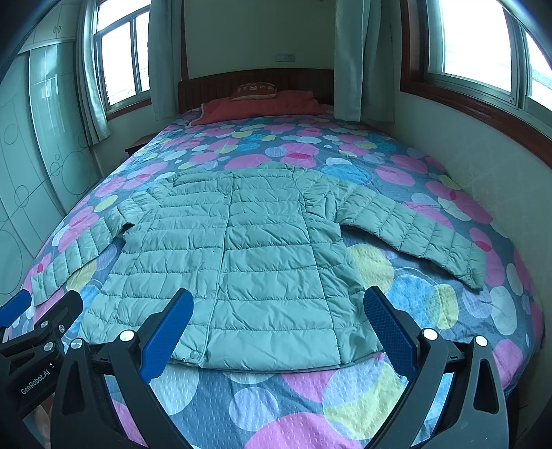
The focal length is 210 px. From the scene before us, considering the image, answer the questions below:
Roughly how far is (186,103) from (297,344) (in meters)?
2.094

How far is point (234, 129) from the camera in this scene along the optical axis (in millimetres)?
1075

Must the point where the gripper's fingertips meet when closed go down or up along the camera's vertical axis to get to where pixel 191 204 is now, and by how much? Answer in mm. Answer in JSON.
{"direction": "up", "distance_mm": 99}

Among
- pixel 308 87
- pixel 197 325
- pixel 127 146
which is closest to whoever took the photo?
pixel 197 325

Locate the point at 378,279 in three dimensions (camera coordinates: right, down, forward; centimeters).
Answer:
(16.3, 7.9, 31.5)

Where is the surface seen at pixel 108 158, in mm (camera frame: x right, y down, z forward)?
(-2064, -882, 1800)

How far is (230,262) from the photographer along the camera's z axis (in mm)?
333

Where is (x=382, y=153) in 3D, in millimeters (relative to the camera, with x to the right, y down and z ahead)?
(406, -308, 727)

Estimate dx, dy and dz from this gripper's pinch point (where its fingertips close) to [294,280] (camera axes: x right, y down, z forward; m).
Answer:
(0.021, 0.036, 0.180)

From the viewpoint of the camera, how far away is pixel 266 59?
146.3 cm

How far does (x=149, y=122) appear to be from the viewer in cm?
167.4

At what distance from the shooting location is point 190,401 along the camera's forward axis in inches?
6.71

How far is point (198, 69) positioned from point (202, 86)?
8.32 inches

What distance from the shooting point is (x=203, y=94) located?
1544mm

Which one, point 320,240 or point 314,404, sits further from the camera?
point 320,240

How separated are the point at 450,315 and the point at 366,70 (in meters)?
1.082

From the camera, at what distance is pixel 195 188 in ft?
1.688

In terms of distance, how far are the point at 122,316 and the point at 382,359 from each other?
37.2 centimetres

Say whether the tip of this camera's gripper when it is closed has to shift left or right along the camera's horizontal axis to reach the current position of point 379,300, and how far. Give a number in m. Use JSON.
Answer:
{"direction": "right", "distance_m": 0.049}

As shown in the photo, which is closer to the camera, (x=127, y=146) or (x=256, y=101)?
(x=256, y=101)

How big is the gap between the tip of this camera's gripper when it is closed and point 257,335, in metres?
0.139

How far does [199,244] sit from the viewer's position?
36.0 centimetres

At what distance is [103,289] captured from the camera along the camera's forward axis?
0.274 metres

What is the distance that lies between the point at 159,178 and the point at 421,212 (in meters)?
0.802

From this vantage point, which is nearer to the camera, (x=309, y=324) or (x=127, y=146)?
(x=309, y=324)

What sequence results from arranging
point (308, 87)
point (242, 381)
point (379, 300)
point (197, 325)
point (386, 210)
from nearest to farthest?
point (379, 300) → point (242, 381) → point (197, 325) → point (386, 210) → point (308, 87)

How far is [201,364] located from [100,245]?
0.385 m
